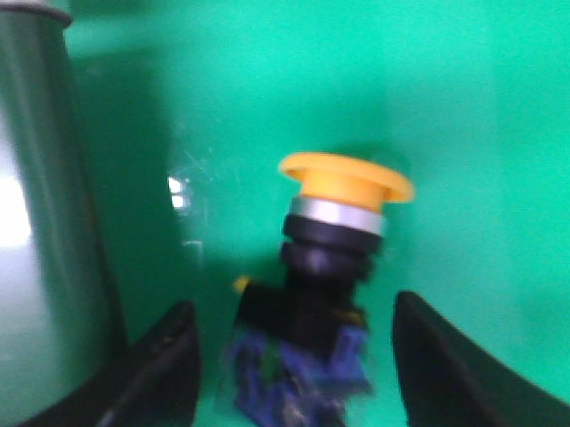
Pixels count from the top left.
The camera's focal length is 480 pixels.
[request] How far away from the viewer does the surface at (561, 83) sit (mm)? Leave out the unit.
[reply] 173
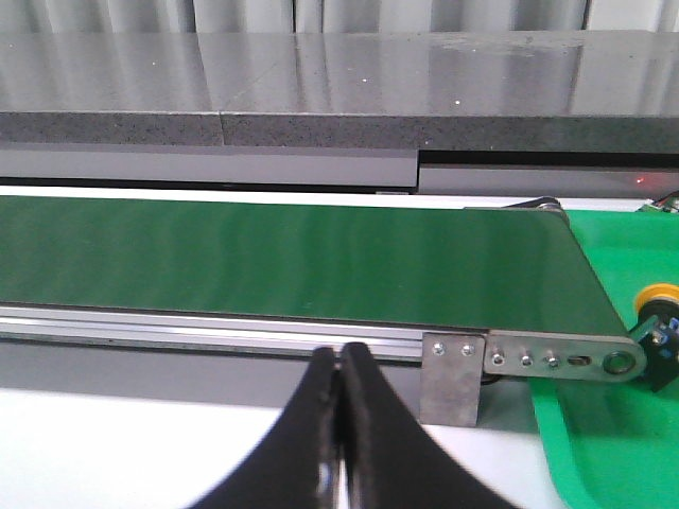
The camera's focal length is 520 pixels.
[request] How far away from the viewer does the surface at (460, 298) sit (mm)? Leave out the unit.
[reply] 312
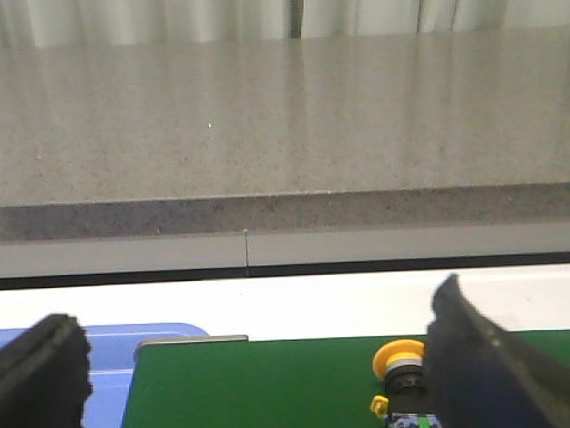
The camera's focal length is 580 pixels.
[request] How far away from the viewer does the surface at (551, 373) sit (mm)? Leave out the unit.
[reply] 83
